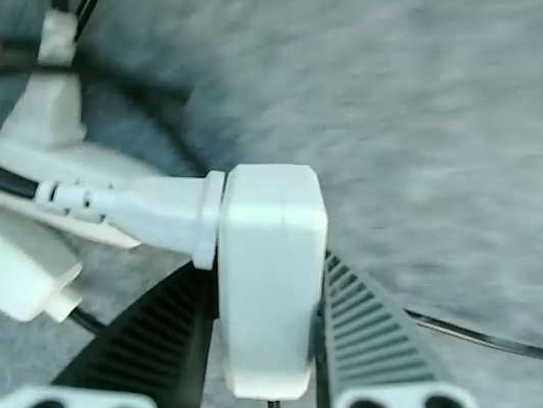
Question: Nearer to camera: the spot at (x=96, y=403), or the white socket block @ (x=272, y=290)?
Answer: the spot at (x=96, y=403)

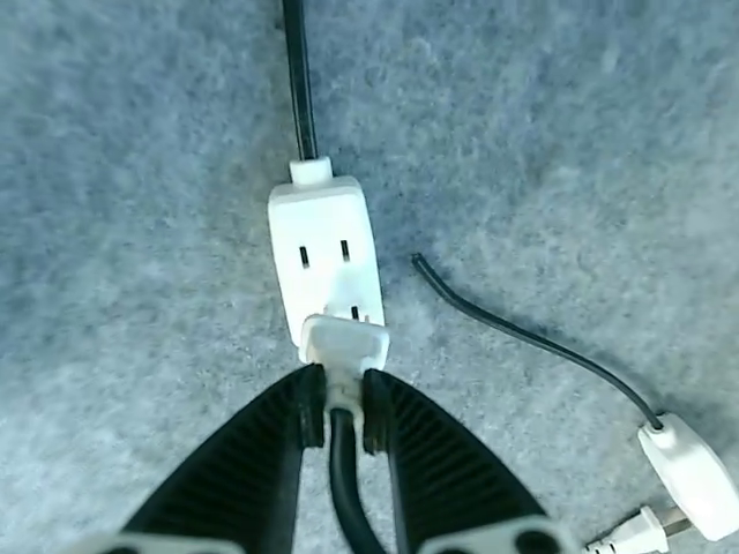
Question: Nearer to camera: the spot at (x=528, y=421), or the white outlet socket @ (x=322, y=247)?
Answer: the white outlet socket @ (x=322, y=247)

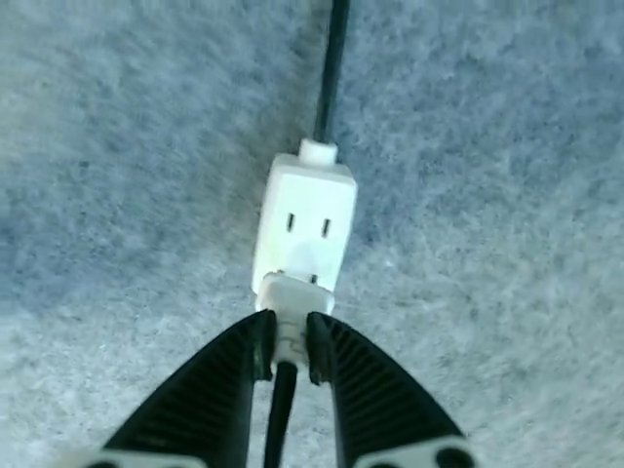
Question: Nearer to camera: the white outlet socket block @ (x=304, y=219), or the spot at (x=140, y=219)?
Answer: the white outlet socket block @ (x=304, y=219)

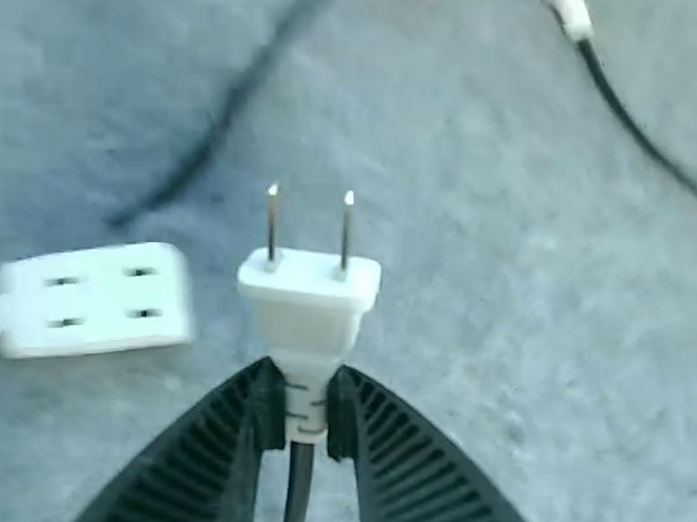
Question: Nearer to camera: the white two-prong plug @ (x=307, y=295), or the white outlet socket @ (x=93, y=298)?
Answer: the white two-prong plug

